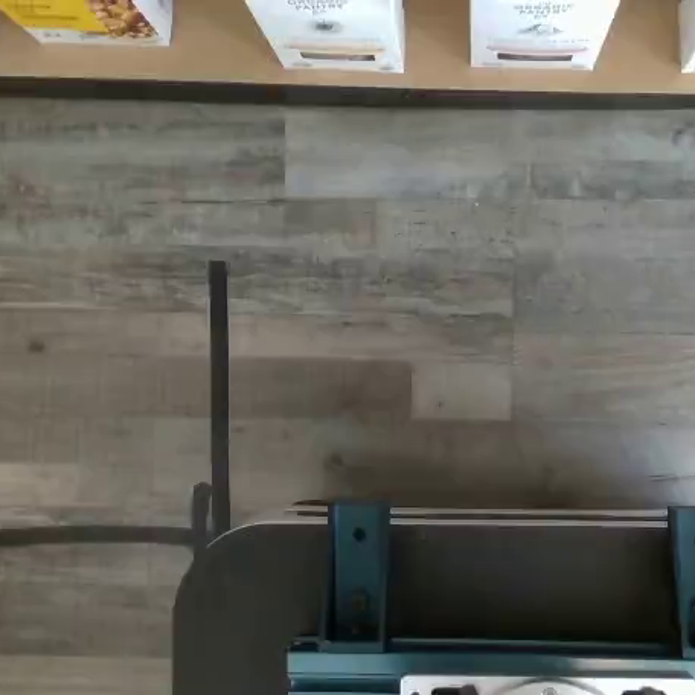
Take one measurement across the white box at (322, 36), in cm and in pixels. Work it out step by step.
Real span ≈ 12.3 cm
Opposite edges: (267, 36), (404, 36)
Span in pixels = 404 − 267 = 137 px
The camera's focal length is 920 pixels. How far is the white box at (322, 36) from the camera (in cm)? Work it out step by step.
Depth = focal length × real span ÷ span in pixels = 920 × 12.3 ÷ 137 = 82.6 cm
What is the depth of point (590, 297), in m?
0.98
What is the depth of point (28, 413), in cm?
100.4
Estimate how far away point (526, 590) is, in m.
0.65
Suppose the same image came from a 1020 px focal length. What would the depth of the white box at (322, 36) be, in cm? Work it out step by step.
Depth = focal length × real span ÷ span in pixels = 1020 × 12.3 ÷ 137 = 91.6 cm
